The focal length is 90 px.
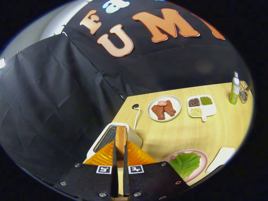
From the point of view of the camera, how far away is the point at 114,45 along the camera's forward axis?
644 mm

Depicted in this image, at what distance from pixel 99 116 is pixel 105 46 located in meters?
0.823

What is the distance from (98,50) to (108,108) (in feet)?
2.356

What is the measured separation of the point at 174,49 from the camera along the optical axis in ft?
1.567

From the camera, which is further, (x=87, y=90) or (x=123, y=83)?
(x=123, y=83)

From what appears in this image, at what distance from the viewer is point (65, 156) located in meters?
0.506

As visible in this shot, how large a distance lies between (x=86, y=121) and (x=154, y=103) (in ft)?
2.157

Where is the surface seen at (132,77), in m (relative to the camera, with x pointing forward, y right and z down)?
(0.871, -0.011, -0.251)

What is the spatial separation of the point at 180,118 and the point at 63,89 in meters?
0.928

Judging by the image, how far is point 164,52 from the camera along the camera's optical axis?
53.3cm

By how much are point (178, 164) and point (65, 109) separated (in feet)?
2.947

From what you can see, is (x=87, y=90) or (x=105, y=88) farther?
(x=105, y=88)

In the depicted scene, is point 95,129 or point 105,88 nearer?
point 95,129

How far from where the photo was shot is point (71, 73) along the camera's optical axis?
0.729 m

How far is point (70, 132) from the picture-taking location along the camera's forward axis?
2.059 ft

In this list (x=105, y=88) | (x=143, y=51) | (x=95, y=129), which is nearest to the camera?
(x=143, y=51)

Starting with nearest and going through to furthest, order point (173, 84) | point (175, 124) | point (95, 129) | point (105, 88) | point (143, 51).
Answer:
point (175, 124) < point (143, 51) < point (173, 84) < point (95, 129) < point (105, 88)

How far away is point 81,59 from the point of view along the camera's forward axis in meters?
0.792

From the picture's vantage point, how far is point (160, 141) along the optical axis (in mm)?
369

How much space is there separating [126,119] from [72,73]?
0.743 m

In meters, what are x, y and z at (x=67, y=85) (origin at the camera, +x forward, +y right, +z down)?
(0.682, -0.616, -0.174)

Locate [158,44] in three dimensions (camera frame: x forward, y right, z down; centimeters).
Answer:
(50.1, 18.3, -43.7)

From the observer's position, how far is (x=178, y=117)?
0.424 m
